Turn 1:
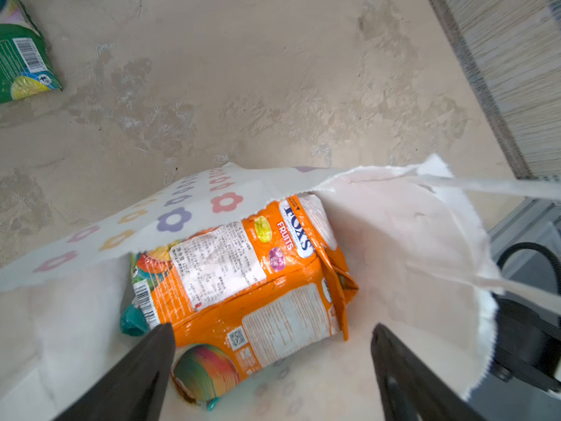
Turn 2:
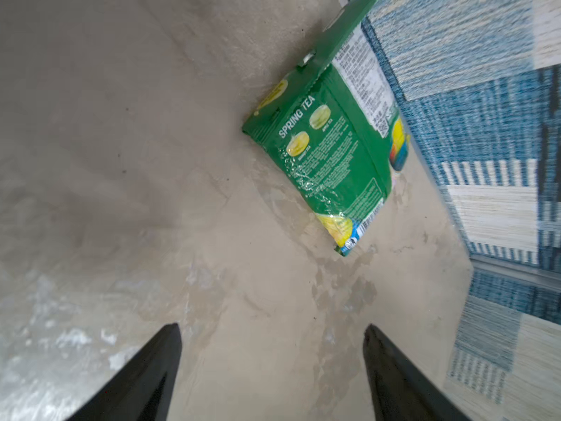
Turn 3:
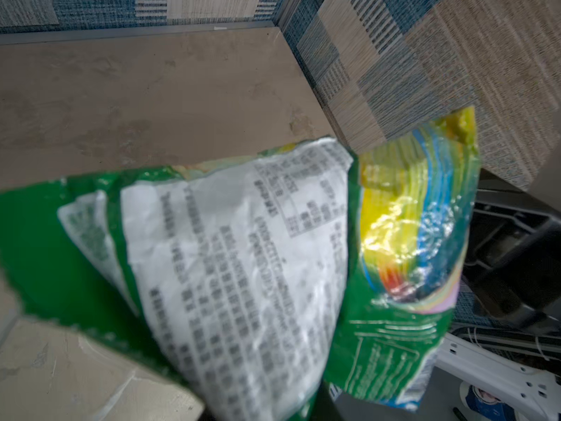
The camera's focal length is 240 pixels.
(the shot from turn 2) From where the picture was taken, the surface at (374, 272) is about 29 centimeters away.
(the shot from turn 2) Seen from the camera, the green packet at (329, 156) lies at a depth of 17 centimeters.
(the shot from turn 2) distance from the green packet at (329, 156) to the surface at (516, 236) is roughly 56 centimeters
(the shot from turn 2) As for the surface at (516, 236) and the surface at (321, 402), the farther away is the surface at (516, 236).
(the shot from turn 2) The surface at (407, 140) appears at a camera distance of 22 centimeters.
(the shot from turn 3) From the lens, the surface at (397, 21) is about 52 centimeters away.
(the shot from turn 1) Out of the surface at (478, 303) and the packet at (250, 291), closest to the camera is the surface at (478, 303).
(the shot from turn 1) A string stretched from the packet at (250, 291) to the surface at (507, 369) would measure 33 centimeters.
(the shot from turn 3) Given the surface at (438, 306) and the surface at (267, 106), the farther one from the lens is the surface at (267, 106).
